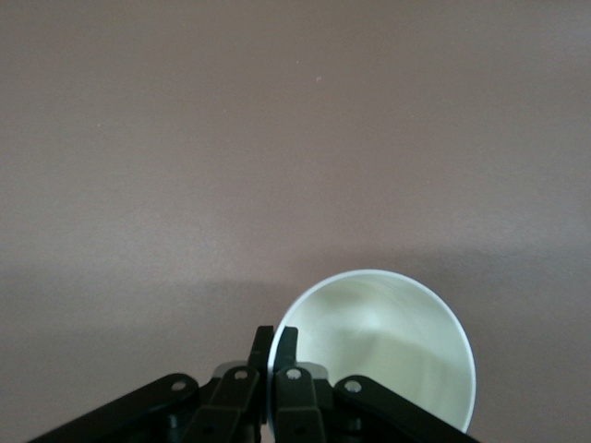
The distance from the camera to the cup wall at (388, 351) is 191 mm.
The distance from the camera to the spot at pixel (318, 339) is 207 mm.
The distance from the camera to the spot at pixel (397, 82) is 282 mm.
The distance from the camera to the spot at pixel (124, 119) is 279 mm.
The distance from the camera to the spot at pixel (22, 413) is 255 mm.
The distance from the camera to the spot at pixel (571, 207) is 270 mm.
